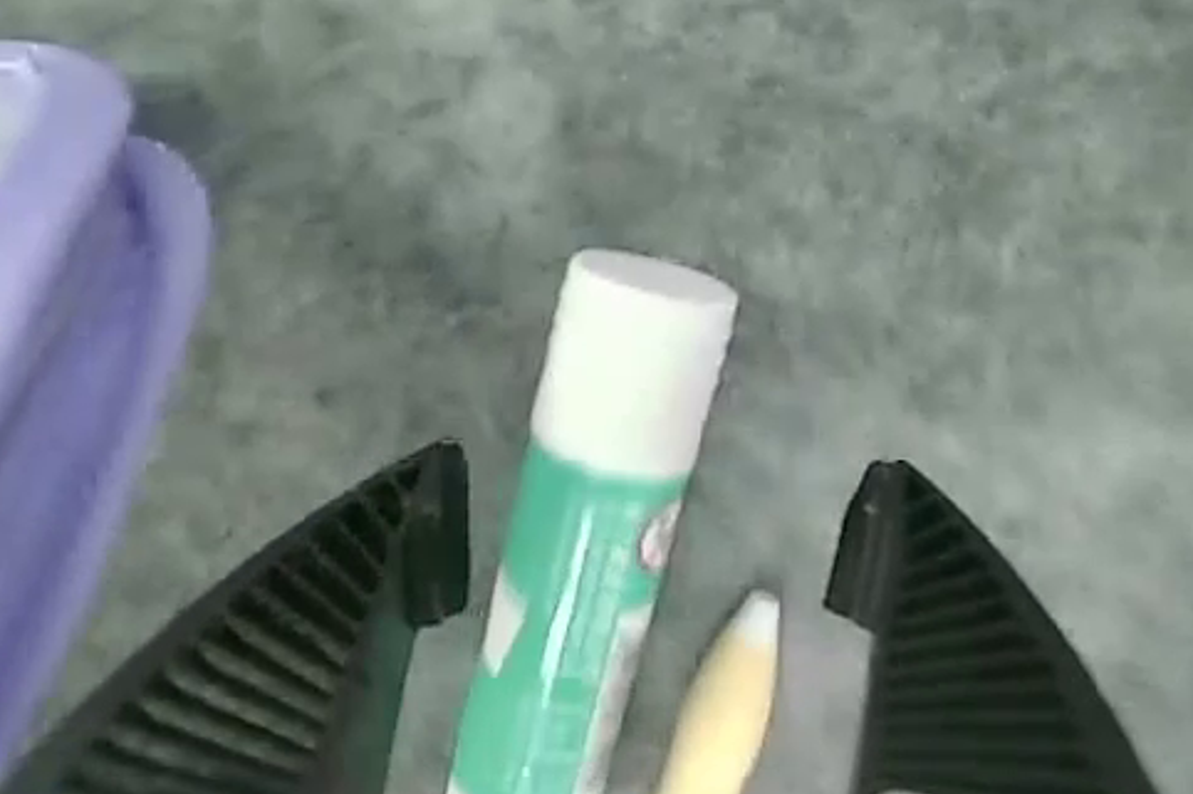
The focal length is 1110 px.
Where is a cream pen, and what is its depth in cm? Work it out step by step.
Pixel: (704, 763)
Edge pixels: (673, 736), (753, 764)
Size in the image = sqrt((753 - 673)**2 + (764 - 736)**2) = 85 px
Physical size ~ 1.0 cm
Depth = focal length * physical size / size in the image = 1110 * 1.0 / 85 = 13.1 cm
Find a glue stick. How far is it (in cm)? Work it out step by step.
Pixel: (595, 577)
Edge pixels: (500, 563), (654, 599)
Size in the image = sqrt((654 - 500)**2 + (599 - 563)**2) = 158 px
Physical size ~ 1.8 cm
Depth = focal length * physical size / size in the image = 1110 * 1.8 / 158 = 12.6 cm
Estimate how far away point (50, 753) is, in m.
0.083
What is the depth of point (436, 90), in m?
0.133
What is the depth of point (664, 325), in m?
0.120
